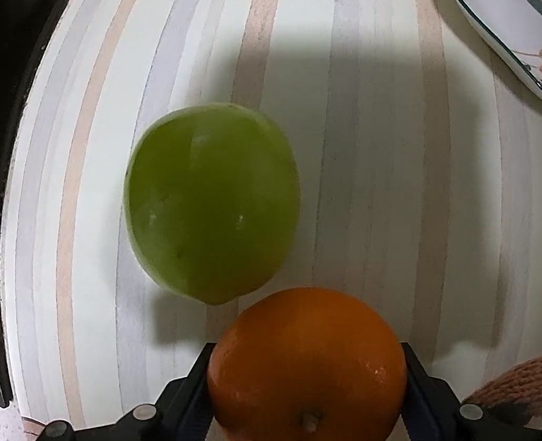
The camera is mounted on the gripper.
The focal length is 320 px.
Prompt: Depth reading at the large green apple seen at column 211, row 203?
[A] 4.0 centimetres
[B] 8.0 centimetres
Response: B

Prompt: Depth reading at pixel column 190, row 223?
[A] 8.1 centimetres
[B] 5.3 centimetres
Response: A

Prompt: Depth reading at pixel column 353, row 203?
[A] 12.4 centimetres
[B] 6.6 centimetres
Response: A

Prompt: Depth reading at pixel column 67, row 396?
[A] 13.2 centimetres
[B] 6.1 centimetres
[C] 2.9 centimetres
Response: A

